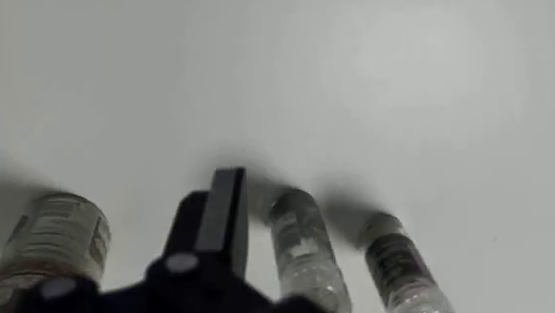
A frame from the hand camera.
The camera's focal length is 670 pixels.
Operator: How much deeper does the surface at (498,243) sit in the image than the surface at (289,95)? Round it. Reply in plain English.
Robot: It's 8 centimeters farther away.
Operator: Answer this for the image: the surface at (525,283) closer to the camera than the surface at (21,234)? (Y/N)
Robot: N
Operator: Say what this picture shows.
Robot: A dark gripper is held over a pale surface, with two clear bottles to its right and a labelled cylindrical container to its left.
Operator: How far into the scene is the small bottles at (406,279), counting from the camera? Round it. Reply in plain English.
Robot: About 48 centimeters from the camera.
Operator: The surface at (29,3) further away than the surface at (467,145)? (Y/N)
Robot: N
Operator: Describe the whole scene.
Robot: Labelled containers sit along the lower part of the view against a plain, pale grey surface. A wide cylindrical one is at the left and two slimmer, clear bottles are towards the right, with a dark gripper between them. Soft shadows fall on the surface near the containers, and the upper part of the view is empty.
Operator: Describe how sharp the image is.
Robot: Blurry and low in detail.
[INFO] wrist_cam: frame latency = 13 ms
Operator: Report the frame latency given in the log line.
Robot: 13 ms
